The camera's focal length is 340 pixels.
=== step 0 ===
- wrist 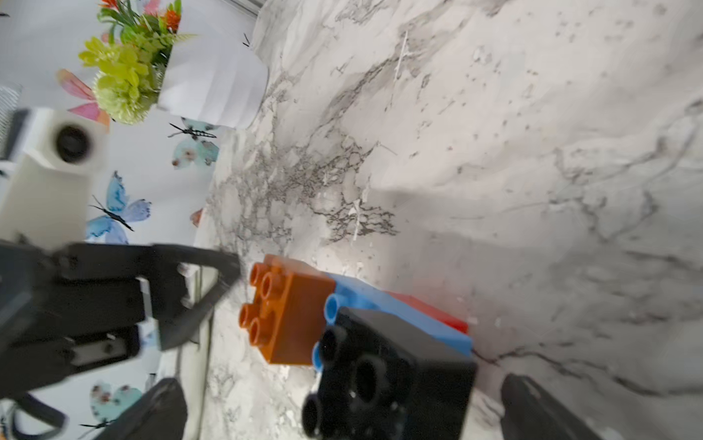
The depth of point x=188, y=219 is 67cm.
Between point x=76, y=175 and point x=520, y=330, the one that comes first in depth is point x=520, y=330.
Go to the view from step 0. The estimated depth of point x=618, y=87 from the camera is 10cm.
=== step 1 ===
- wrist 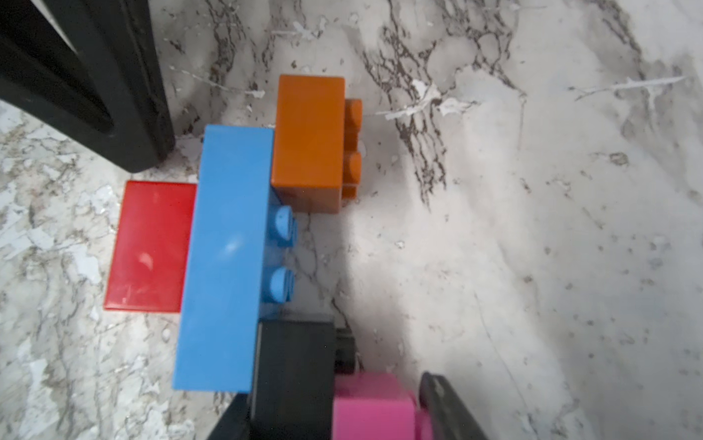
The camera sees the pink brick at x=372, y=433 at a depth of 8cm.
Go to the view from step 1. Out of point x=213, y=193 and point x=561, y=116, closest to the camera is point x=213, y=193.
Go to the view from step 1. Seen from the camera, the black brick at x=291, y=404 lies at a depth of 8cm.
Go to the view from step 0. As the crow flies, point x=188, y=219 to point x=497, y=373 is 68cm.
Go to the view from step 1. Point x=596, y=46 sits 14cm from the camera.
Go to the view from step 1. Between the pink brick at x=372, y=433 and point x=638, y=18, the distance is 18cm.
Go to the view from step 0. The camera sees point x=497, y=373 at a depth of 11cm.
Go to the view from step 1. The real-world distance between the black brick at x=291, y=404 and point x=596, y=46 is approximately 17cm.
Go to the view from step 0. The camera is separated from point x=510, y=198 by 12cm.
